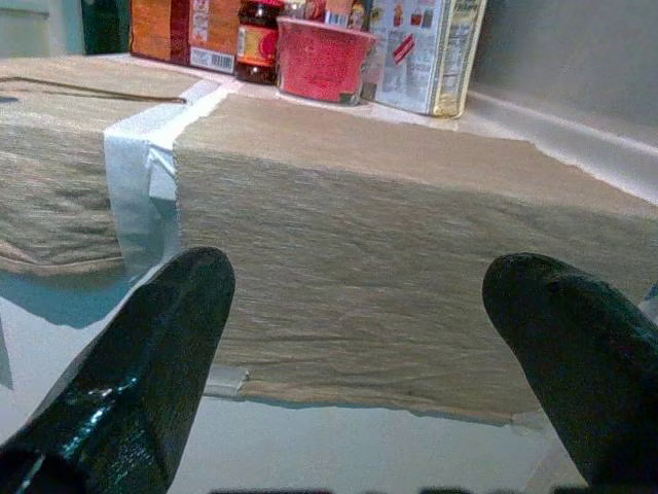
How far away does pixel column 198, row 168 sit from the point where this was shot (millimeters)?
About 237 mm.
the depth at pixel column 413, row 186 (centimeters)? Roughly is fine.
Around 25 cm.
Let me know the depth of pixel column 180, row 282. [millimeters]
I'd estimate 77 mm.
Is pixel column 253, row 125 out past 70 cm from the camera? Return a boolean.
False
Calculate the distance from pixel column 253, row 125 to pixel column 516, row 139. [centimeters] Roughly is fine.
Approximately 31 cm.
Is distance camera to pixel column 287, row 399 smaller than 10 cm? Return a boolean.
False
